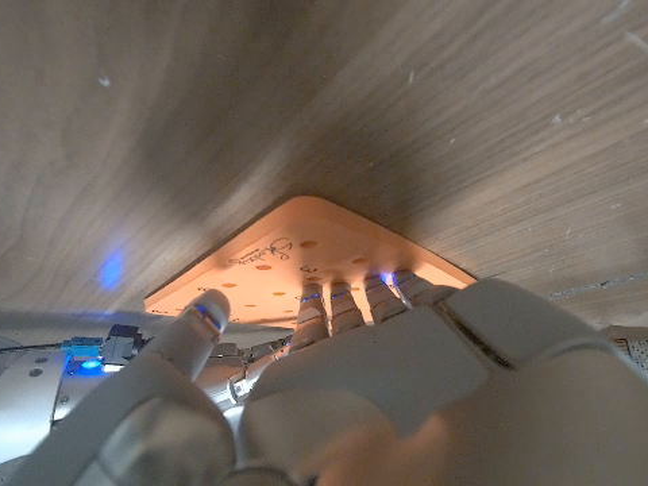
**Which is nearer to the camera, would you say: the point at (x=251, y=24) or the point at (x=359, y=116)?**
point at (x=251, y=24)

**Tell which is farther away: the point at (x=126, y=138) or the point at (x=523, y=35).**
point at (x=126, y=138)

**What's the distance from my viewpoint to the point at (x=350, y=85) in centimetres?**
8.7

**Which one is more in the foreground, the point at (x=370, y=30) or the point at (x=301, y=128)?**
point at (x=370, y=30)

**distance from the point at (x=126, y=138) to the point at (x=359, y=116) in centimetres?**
7.7

